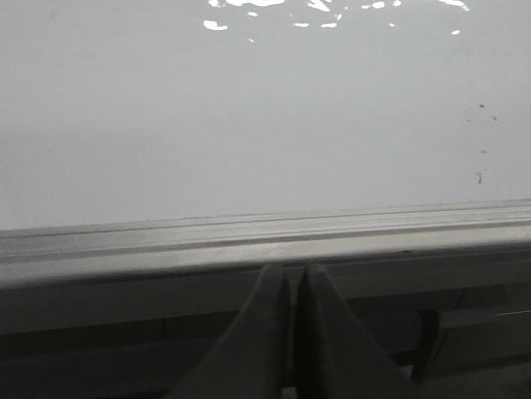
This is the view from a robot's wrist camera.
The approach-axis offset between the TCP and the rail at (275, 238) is 3 inches.
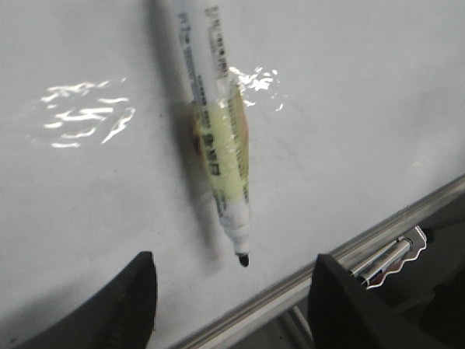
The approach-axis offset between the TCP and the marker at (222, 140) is 2 inches.
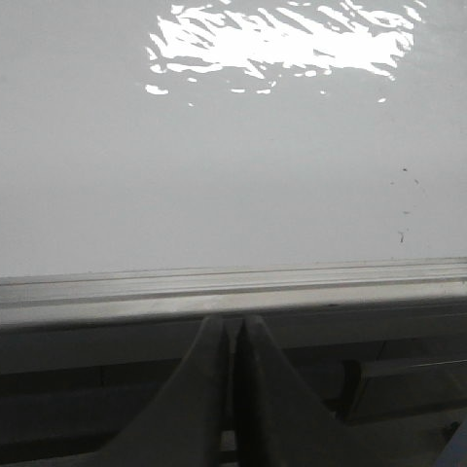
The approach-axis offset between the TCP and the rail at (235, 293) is 3 inches.
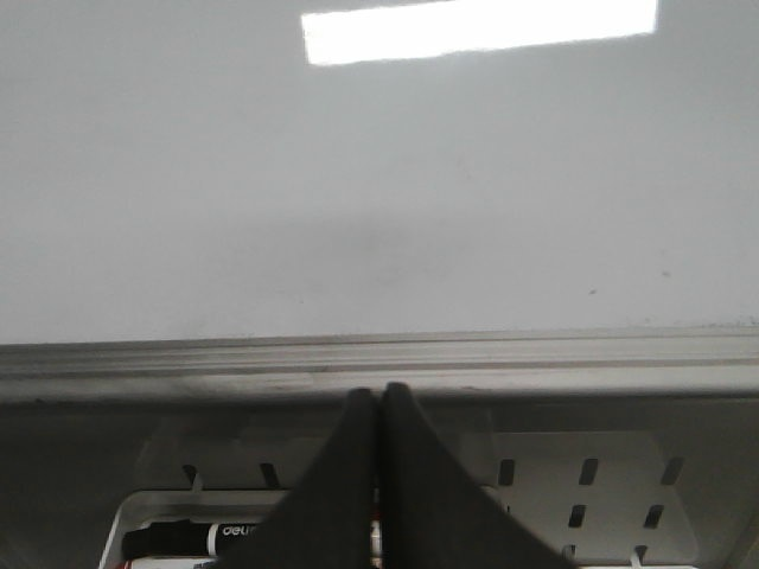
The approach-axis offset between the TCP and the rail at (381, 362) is 2 inches.
